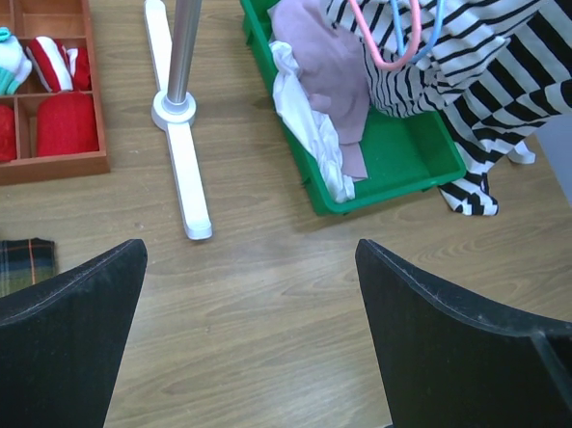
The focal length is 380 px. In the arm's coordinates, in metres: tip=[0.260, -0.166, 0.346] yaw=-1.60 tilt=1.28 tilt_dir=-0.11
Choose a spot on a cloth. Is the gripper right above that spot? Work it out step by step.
Cloth: at (312, 126)
Spot straight below the gripper: (183, 321)
Gap right in the image ≈ 0.138 m
Gap up in the image ≈ 0.239 m
Image right, in the arm's axes = (cos(yaw), sin(yaw)) = (cos(-1.60), sin(-1.60)) = (-0.029, -1.000)
Image up, in the arm's axes = (-sin(yaw), cos(yaw)) = (1.000, -0.029)
Move = gap right × image right + gap up × image up = 0.138 × (-0.029, -1.000) + 0.239 × (1.000, -0.029) = (0.235, -0.145) m
New position = tip + move = (0.260, -0.166) + (0.235, -0.145) = (0.495, -0.311) m
Length of the move = √(0.235² + (-0.145)²) = 0.276 m
Lined up (within 0.02 m)? 0.276 ≥ 0.02, so no
